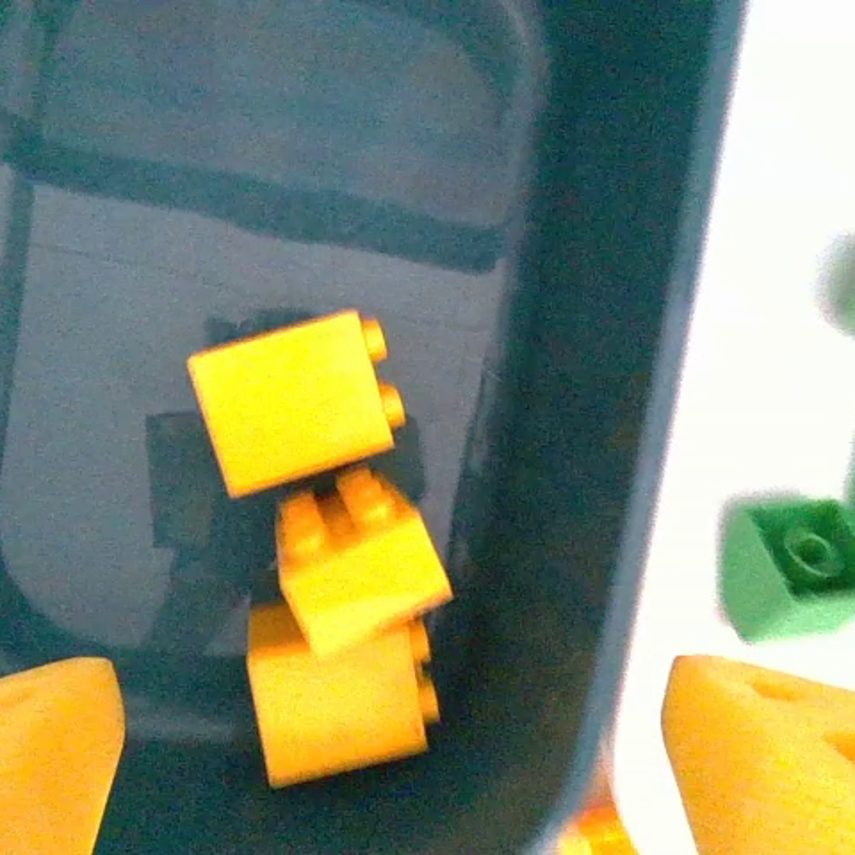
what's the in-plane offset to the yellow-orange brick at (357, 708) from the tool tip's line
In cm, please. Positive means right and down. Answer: -0.7, 5.8
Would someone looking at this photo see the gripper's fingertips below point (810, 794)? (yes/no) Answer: No
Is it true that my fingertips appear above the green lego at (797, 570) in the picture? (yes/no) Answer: No
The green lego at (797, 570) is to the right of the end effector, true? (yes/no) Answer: Yes
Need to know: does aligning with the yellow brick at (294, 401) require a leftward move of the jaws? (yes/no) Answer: Yes
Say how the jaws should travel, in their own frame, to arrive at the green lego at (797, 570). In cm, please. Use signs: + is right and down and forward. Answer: 11.6, 5.0, 9.1
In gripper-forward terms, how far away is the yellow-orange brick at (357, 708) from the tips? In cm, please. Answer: 5.1
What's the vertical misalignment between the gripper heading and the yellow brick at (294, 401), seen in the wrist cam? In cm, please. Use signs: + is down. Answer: -1.1
